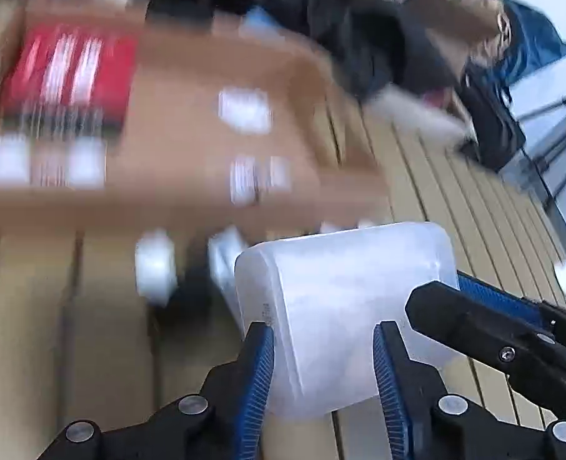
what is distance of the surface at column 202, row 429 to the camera 73 millimeters.
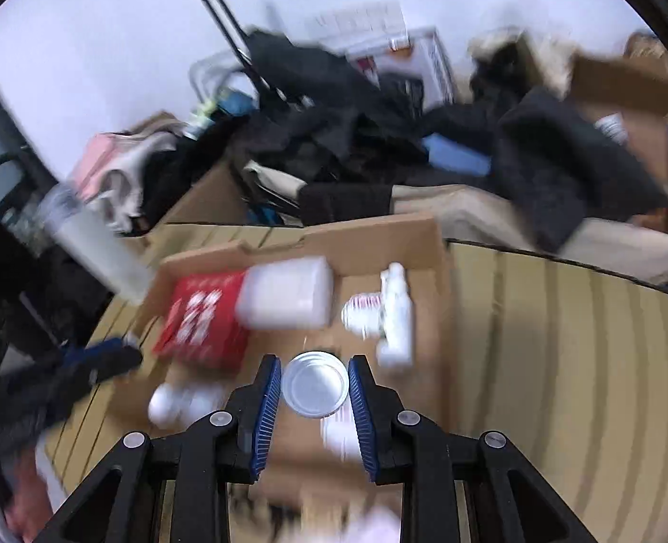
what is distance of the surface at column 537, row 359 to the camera 198 millimeters.
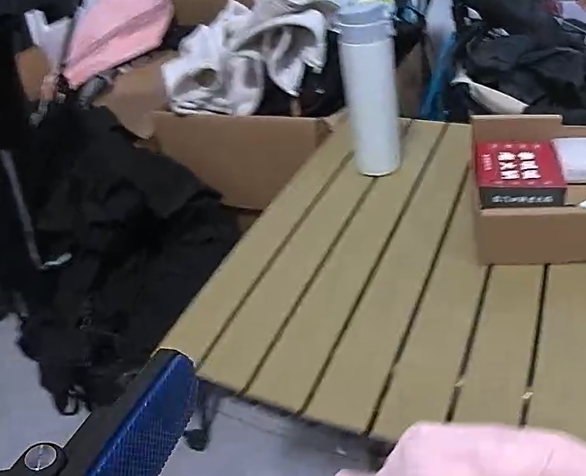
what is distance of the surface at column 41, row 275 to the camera 847 millimeters.
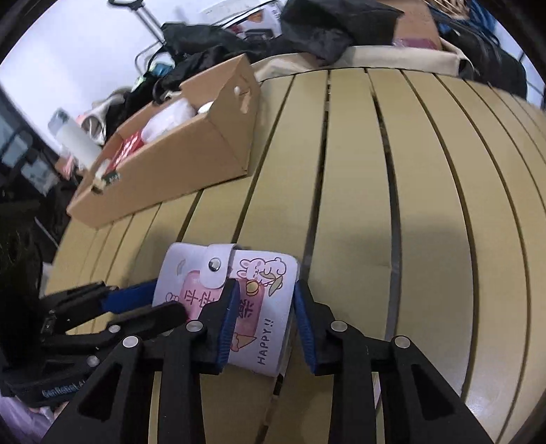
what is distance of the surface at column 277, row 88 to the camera 289 millimeters.
